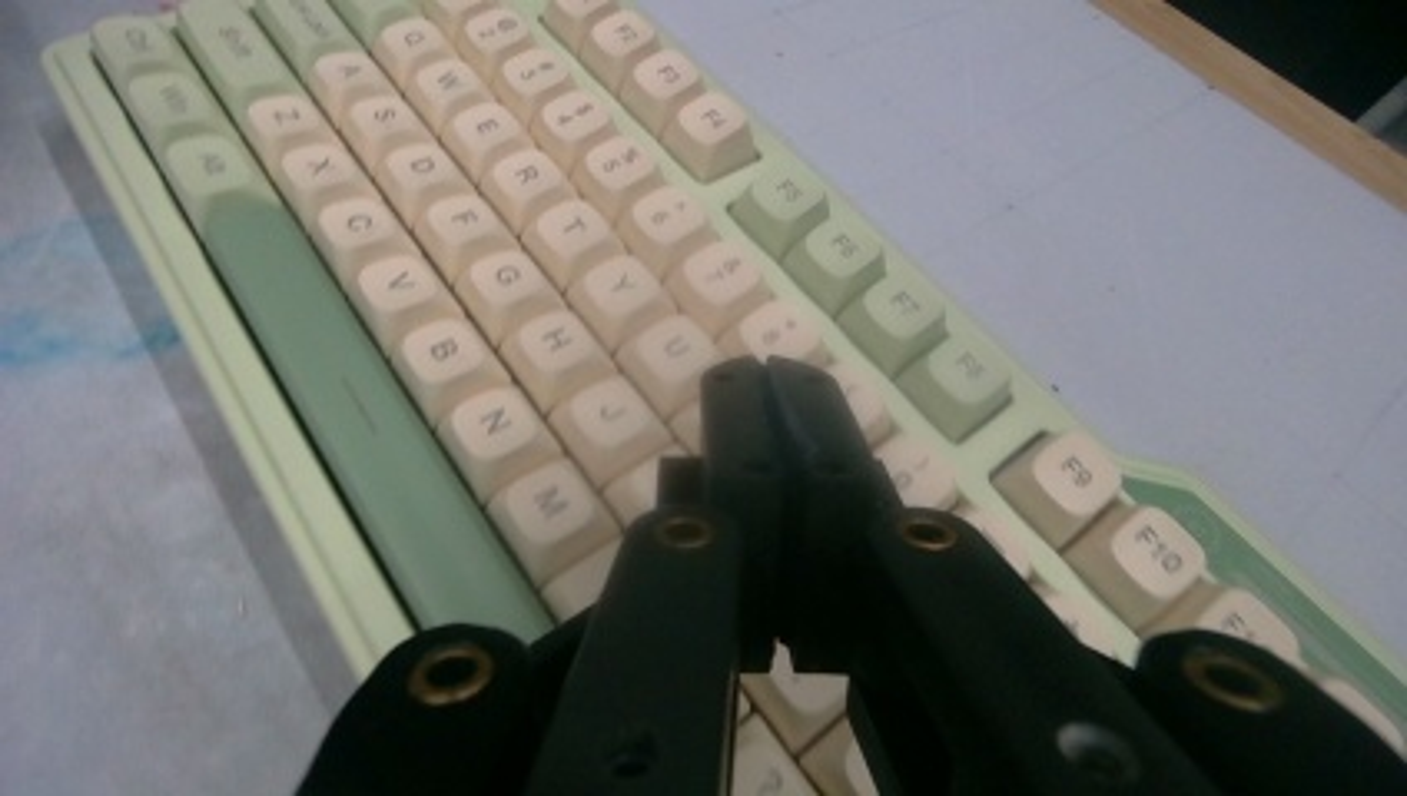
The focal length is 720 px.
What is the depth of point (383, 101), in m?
0.170
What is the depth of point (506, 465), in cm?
12.8
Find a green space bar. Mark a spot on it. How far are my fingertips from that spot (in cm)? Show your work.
Where the fingertips would meet: at (759, 440), depth ≈ 11.2 cm
Green space bar: at (433, 538), depth ≈ 12.0 cm
Ahead = object depth − fingertip depth = 12.0 − 11.2 = 0.8 cm
Right of the fingertips ≈ -5.3 cm
Down from the fingertips ≈ 1.7 cm
Straight-line distance = √(ahead² + right² + down²) = √(0.8² + (-5.3)² + 1.7²) = 5.6 cm
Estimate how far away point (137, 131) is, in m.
0.166
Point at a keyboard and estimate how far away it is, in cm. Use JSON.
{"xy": [476, 223], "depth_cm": 15.4}
